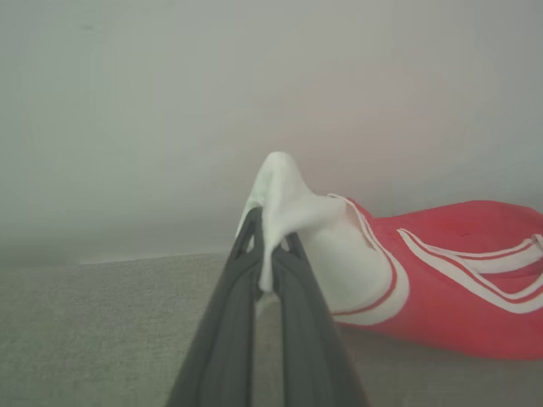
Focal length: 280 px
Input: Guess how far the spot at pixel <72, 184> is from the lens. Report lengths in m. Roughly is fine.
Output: 0.36 m
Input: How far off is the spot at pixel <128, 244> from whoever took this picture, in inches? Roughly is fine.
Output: 17 in
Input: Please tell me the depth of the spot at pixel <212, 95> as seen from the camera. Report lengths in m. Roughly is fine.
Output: 0.30 m
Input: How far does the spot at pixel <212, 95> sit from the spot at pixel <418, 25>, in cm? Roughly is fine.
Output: 23 cm
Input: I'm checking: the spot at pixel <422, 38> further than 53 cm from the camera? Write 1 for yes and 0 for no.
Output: 0
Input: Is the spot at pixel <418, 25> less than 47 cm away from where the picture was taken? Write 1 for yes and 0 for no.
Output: 1
